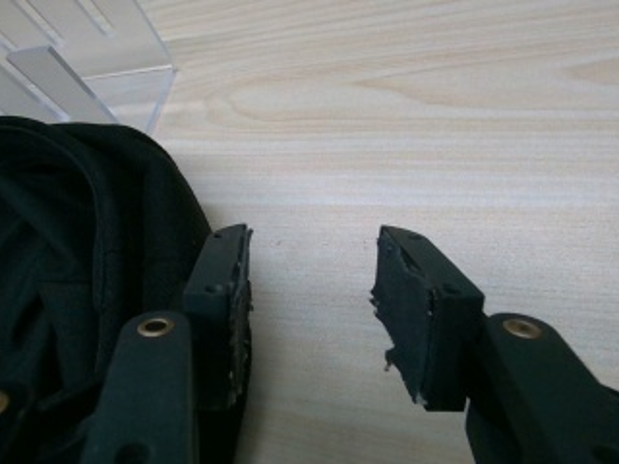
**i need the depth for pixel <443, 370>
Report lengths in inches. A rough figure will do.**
3 inches

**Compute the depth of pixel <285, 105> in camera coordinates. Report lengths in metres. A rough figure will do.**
0.21 metres

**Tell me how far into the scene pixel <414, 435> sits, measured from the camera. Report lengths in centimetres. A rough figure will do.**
13 centimetres

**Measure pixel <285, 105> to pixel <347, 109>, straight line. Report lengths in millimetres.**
33 millimetres

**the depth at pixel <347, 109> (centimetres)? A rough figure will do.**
20 centimetres

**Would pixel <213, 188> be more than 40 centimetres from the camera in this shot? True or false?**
False

